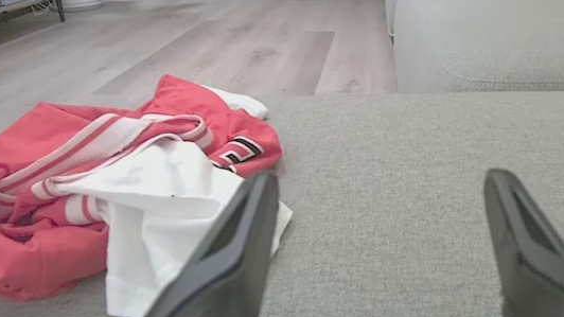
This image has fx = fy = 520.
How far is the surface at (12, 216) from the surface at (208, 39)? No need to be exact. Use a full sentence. Taking depth into account, the surface at (12, 216) and the surface at (208, 39) are 225cm apart.
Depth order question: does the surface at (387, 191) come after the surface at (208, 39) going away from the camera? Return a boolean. false
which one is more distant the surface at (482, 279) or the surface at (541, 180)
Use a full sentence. Of the surface at (482, 279) and the surface at (541, 180), the camera is farther from the surface at (541, 180).
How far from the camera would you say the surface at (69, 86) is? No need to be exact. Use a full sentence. The surface at (69, 86) appears at a camera distance of 193cm.
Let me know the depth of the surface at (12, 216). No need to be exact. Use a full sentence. The surface at (12, 216) lies at roughly 29cm from the camera.
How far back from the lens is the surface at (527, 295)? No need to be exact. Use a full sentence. The camera is separated from the surface at (527, 295) by 8cm.
